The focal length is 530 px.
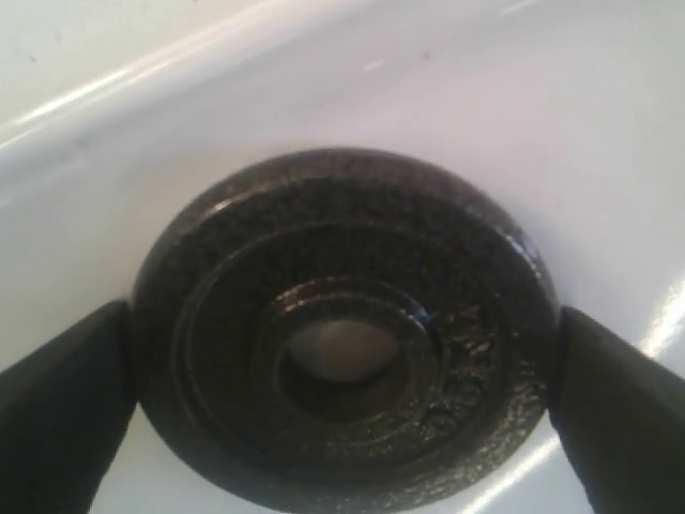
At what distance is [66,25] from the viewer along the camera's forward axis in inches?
3.96

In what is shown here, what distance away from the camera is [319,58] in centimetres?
10.3

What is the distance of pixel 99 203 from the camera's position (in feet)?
0.38

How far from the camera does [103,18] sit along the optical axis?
100 mm

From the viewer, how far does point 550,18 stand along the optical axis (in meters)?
0.10

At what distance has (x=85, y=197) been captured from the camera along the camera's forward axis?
114 millimetres

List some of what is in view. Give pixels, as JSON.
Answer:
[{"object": "black plate", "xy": [214, 321]}]

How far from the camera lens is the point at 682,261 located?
0.396 ft
